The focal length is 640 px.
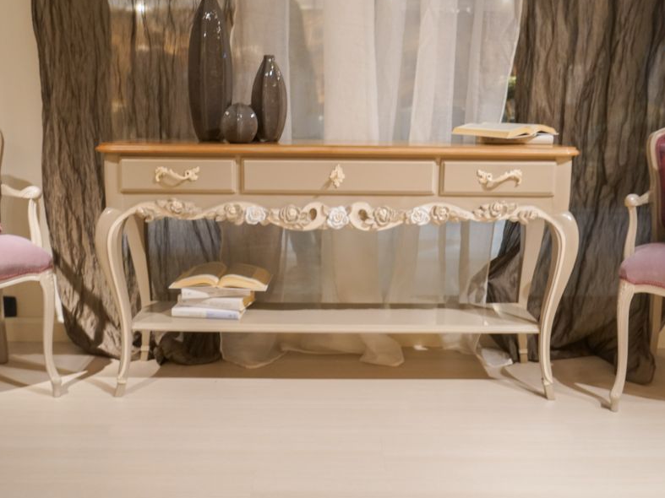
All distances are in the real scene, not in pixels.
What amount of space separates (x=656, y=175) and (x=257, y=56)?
5.02 ft

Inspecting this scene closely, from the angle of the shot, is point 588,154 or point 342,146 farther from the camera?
point 588,154

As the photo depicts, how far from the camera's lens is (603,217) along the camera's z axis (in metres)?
2.51

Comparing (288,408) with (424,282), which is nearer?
(288,408)

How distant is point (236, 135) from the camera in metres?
2.13

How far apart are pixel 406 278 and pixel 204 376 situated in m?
0.87

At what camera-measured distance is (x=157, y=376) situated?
2426mm

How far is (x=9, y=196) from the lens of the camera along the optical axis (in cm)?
253

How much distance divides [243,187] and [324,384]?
79 centimetres

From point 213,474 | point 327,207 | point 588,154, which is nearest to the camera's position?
point 213,474

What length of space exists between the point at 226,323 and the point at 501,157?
3.53 feet

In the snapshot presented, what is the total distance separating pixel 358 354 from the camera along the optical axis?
2645 millimetres

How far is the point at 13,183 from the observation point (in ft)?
8.56

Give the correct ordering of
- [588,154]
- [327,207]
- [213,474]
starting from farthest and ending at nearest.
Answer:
[588,154] → [327,207] → [213,474]

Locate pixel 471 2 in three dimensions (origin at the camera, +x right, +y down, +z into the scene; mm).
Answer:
(525, -935, 2405)

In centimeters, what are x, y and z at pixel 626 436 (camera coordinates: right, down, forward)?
(90, 57, 200)

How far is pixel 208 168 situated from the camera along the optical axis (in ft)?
6.82

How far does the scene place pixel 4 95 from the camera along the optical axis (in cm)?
254

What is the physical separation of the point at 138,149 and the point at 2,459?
985mm

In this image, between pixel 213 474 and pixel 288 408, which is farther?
pixel 288 408

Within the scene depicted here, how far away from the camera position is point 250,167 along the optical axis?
208cm

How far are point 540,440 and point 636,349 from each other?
0.72 m

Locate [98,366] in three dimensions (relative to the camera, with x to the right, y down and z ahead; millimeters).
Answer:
(-907, 455, 2515)
